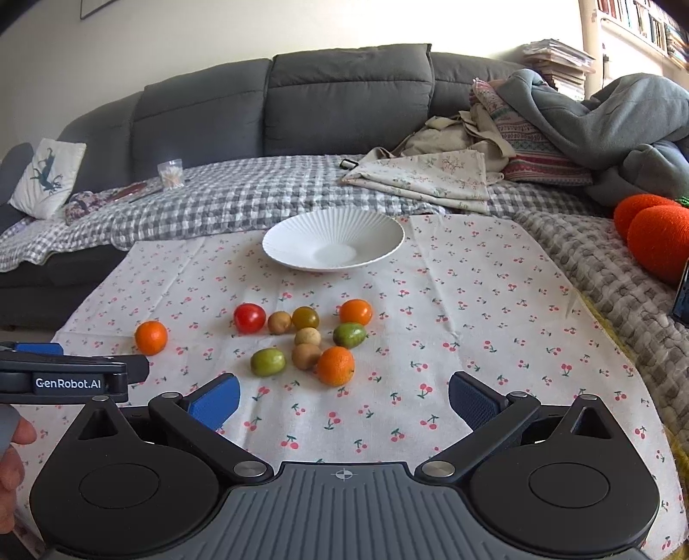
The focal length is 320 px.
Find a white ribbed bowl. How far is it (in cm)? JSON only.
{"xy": [331, 240], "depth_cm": 53.2}
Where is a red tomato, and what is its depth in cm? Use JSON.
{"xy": [249, 315], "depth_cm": 35.1}
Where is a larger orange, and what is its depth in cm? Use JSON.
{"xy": [151, 333], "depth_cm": 32.5}
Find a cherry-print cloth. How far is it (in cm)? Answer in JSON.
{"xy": [470, 294], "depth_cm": 40.0}
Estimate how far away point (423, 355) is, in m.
0.317
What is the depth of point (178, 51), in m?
0.972
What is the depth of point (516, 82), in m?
0.605
